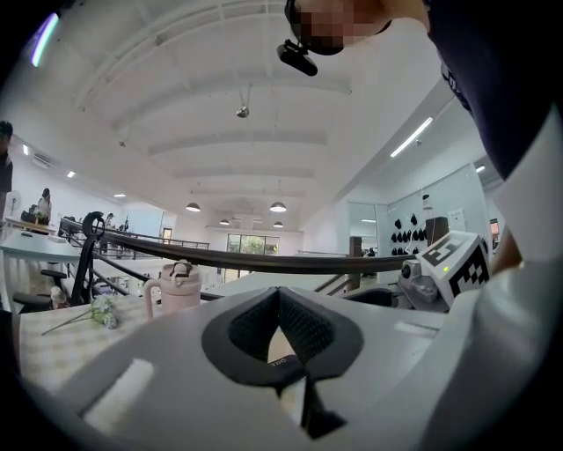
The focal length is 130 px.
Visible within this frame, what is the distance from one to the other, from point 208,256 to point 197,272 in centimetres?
34.7

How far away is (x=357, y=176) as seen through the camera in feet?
6.226

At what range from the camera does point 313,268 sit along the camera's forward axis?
1.922ft

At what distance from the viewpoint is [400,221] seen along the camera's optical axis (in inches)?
113.30

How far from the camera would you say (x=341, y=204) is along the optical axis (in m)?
3.356

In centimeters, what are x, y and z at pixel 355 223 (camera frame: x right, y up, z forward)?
(216.7, 0.9, 346.0)

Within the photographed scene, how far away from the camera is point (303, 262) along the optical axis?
0.589m

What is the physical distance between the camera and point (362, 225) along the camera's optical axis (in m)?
3.459

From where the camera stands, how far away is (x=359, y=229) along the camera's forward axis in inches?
135.45

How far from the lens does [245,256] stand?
58.4 centimetres

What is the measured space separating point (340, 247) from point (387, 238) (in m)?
1.597

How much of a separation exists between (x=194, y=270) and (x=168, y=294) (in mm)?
78

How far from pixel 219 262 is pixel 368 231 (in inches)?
158.61

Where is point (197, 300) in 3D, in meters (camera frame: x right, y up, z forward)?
(-0.186, -0.176, 0.250)

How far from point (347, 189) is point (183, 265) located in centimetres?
272.7

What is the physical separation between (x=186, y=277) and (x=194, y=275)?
0.019m

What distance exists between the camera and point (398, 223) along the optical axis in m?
2.929

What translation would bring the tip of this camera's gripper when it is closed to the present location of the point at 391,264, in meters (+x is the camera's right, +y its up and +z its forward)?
(0.620, -0.178, 0.491)

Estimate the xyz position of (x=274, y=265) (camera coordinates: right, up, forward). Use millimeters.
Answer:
(-20, -189, 581)
